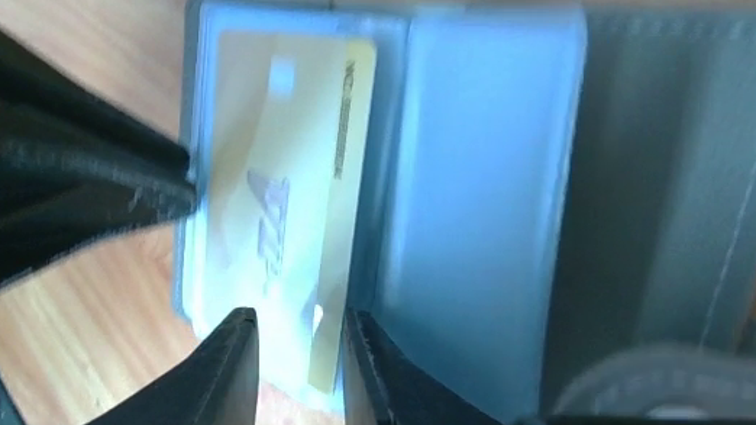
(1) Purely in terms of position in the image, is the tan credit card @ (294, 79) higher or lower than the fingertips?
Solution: Higher
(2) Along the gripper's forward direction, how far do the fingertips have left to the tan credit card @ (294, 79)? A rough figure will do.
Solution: Approx. 4cm
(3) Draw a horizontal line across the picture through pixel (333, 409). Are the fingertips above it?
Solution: Yes
